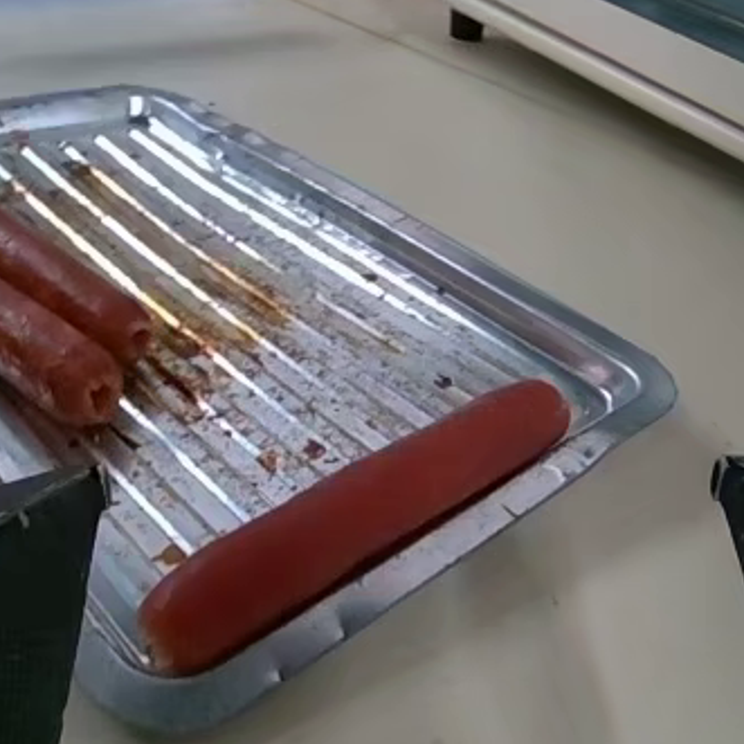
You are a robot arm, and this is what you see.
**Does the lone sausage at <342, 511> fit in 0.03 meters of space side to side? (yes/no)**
yes

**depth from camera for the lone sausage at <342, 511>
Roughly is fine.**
14 centimeters

